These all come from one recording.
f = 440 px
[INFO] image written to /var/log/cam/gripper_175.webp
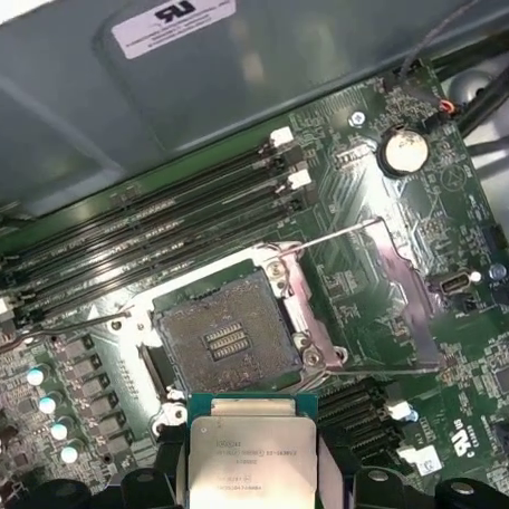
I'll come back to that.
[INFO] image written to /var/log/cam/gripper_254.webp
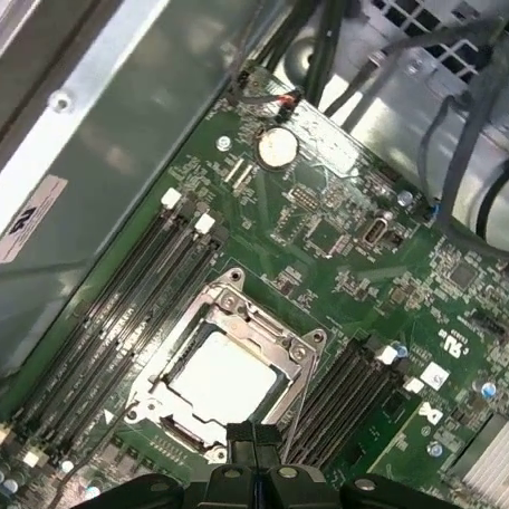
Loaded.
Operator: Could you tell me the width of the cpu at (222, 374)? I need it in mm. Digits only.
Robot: 45
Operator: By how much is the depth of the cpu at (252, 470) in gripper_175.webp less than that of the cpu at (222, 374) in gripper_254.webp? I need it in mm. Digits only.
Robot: 90
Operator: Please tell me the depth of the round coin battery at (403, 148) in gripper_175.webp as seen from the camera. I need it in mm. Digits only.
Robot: 209
